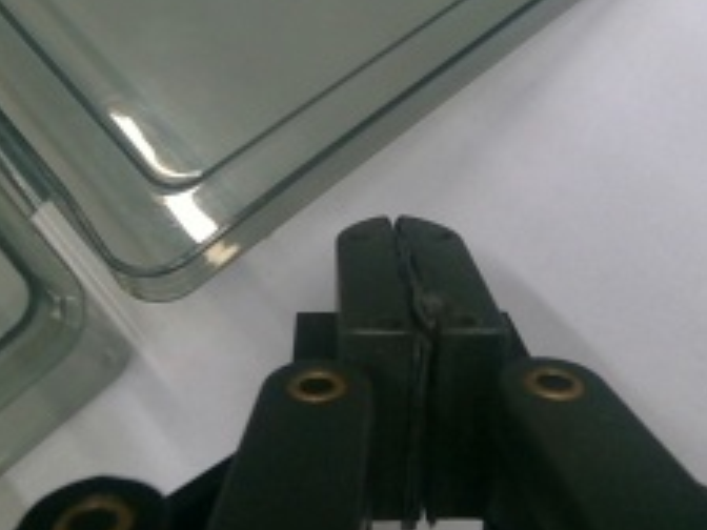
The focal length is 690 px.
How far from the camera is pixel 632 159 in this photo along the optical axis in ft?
0.416

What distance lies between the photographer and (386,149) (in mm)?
128

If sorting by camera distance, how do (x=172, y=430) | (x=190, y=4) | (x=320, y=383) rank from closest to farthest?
(x=320, y=383) → (x=172, y=430) → (x=190, y=4)

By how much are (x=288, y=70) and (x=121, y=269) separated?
50 mm

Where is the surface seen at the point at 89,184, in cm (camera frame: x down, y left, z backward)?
(-1.5, 4.7, -12.1)

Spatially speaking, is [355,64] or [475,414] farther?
[355,64]

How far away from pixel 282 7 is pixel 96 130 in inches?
1.74

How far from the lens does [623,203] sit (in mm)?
124

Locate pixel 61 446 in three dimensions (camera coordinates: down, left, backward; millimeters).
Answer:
(30, 48, -112)

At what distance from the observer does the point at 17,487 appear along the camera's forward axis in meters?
0.111

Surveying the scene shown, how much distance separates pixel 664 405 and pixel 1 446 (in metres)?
0.105

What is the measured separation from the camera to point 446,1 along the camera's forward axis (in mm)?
135

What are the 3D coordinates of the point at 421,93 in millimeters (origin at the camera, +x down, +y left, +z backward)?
(-32, -13, -127)

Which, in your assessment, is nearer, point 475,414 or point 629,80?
point 475,414

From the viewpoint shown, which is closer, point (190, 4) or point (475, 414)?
point (475, 414)

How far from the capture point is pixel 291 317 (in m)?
0.118

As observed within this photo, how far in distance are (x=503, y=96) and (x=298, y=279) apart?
5.3 cm

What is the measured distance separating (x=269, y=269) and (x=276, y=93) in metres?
0.035

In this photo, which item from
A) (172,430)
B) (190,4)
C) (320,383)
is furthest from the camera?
(190,4)

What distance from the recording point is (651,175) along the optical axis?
0.413ft

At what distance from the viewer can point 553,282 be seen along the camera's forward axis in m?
0.120

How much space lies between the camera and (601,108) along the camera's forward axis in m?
0.130
